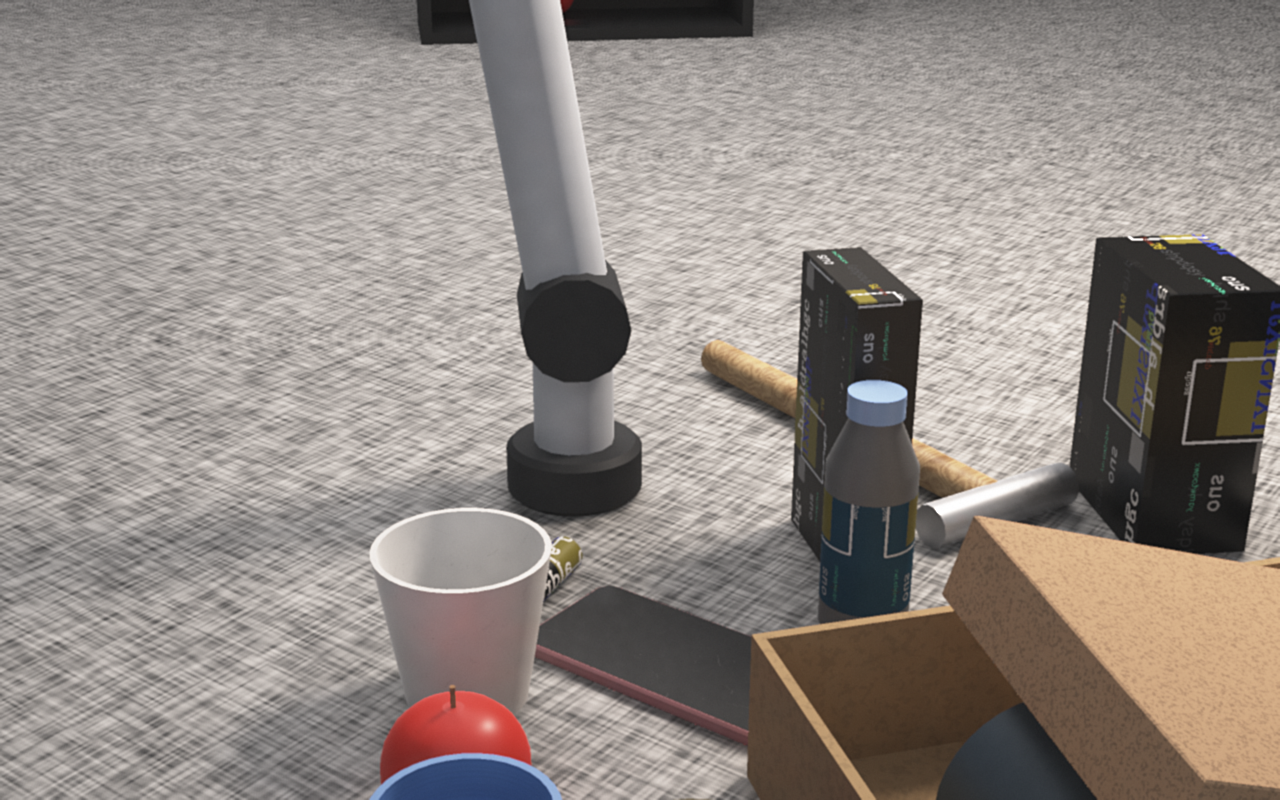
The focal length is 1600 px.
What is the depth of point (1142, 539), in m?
0.93
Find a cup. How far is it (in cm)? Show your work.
Position in the image: (465, 621)
Opposite edges: (381, 603), (540, 614)
Span in pixels = sqrt((540 - 381)^2 + (614 - 603)^2) = 159 px
Physical span ≈ 7.5 cm
Depth = focal length * physical span / span in pixels = 1600 * 7.5 / 159 = 75.5 cm
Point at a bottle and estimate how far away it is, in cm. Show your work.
Position in the image: (869, 509)
Opposite edges: (824, 500), (916, 505)
Span in pixels = sqrt((916 - 824)^2 + (505 - 500)^2) = 92 px
Physical span ≈ 4.7 cm
Depth = focal length * physical span / span in pixels = 1600 * 4.7 / 92 = 81.7 cm
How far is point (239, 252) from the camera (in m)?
1.48
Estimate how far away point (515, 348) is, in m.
1.25
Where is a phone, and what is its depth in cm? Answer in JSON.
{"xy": [655, 657], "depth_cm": 81.5}
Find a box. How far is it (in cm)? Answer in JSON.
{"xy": [1174, 391], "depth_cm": 89.4}
